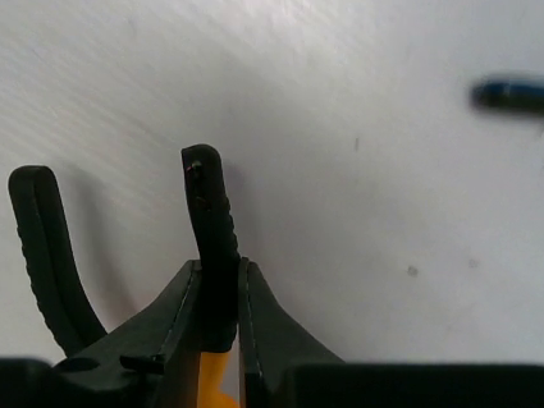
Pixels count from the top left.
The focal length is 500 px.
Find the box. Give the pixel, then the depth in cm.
No box in view, so I can't say.

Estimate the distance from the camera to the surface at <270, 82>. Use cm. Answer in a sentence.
Its depth is about 16.2 cm.

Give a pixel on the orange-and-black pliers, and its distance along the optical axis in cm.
<208, 210>, 13.3 cm

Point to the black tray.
I can't see the black tray here.

